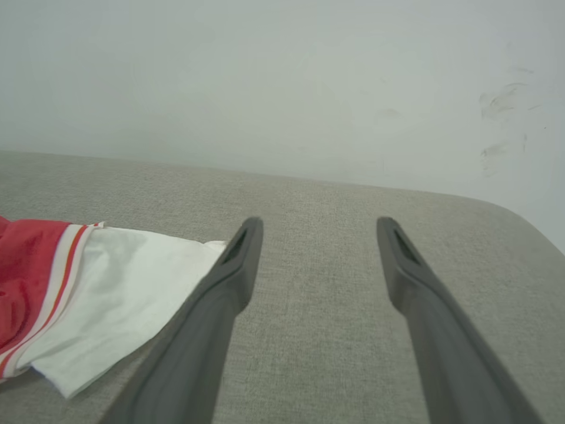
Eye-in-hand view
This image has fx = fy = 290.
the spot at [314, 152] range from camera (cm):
57.1
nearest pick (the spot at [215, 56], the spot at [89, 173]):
spot at [89, 173]
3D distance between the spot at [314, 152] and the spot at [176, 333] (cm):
53.1
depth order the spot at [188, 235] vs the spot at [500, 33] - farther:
spot at [500, 33]
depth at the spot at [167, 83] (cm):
54.5
